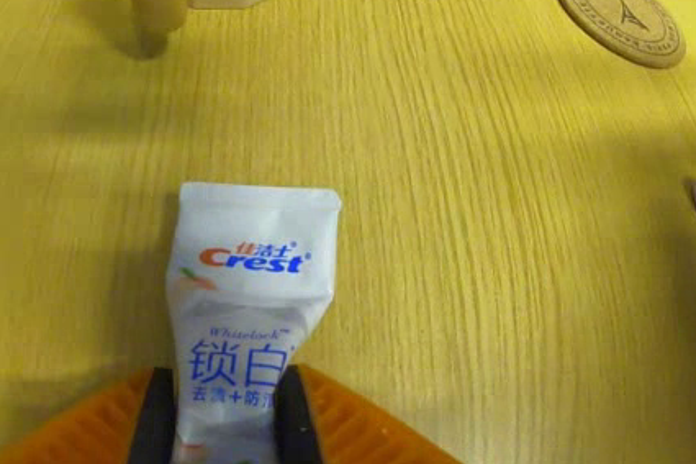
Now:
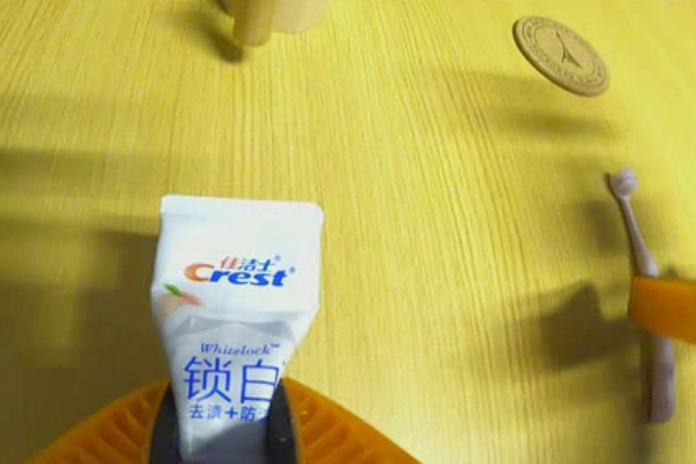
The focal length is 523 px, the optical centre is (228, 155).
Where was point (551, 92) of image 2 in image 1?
[607, 63]
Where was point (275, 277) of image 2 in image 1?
[291, 264]
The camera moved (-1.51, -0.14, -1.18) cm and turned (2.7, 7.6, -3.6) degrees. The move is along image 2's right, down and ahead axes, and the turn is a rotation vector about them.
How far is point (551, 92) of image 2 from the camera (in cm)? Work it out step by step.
Match in image 1: (607, 63)
Lens distortion: too large to triangulate
Estimated depth: about 31.3 cm
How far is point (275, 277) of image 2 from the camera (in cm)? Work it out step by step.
Match in image 1: (291, 264)
Lens distortion: too large to triangulate
Estimated depth: about 13.4 cm
